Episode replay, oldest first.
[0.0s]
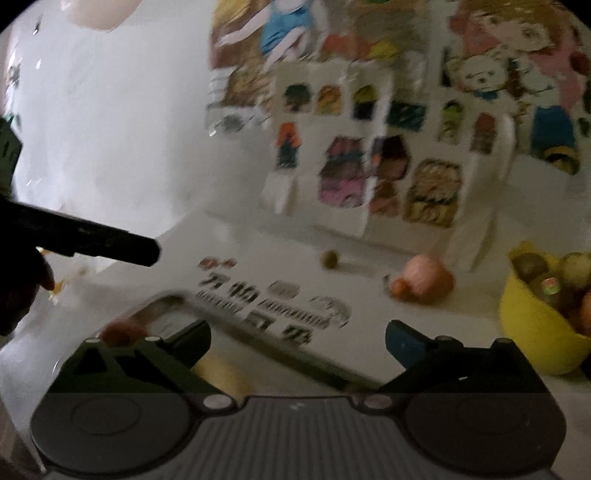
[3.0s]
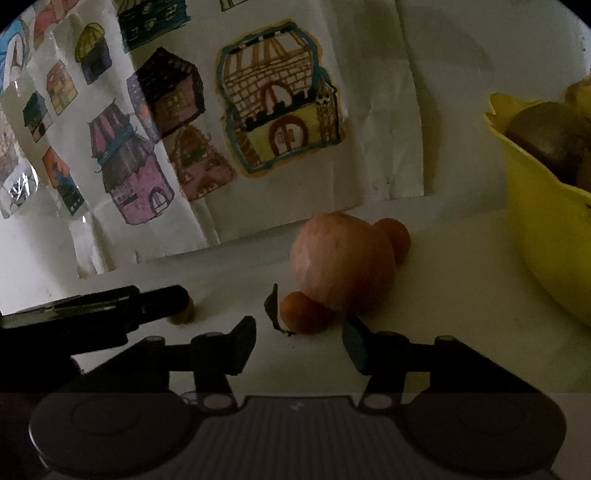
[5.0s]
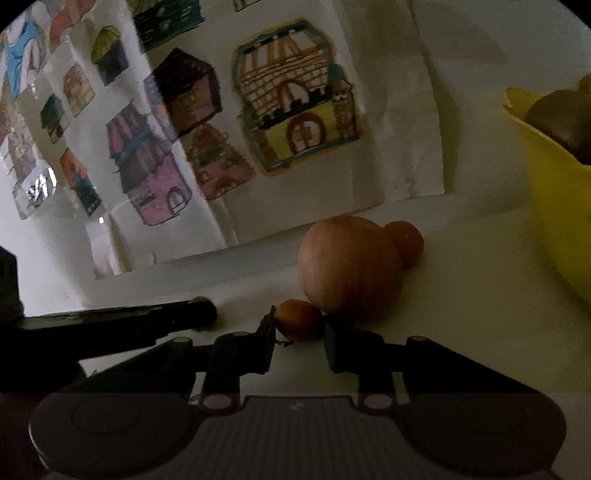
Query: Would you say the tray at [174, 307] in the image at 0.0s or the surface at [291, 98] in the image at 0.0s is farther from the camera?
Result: surface at [291, 98] in the image at 0.0s
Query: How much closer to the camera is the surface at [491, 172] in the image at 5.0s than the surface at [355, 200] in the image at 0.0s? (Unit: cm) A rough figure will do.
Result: 23
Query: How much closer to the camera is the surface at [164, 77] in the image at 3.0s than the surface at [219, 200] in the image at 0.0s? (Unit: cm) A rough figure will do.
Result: 39
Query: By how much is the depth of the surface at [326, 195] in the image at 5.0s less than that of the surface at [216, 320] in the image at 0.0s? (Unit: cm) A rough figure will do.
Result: 9
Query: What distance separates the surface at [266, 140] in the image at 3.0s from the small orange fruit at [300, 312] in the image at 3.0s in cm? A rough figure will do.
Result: 12
